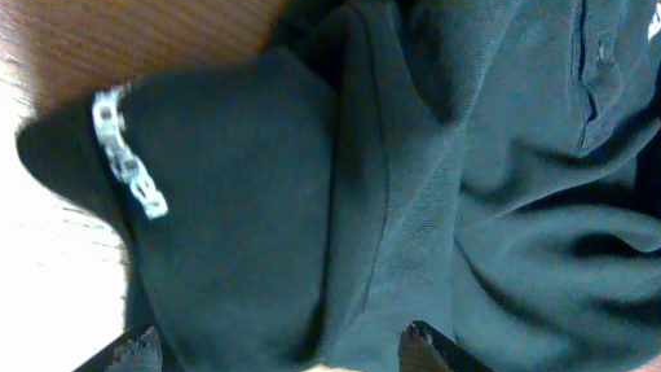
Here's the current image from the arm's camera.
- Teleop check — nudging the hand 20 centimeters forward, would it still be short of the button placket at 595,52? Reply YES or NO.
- NO
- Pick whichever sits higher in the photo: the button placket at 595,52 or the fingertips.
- the button placket at 595,52
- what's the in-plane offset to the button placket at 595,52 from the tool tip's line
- 14.5 centimeters right, then 4.7 centimeters up
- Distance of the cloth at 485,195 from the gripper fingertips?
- approx. 13.7 centimeters
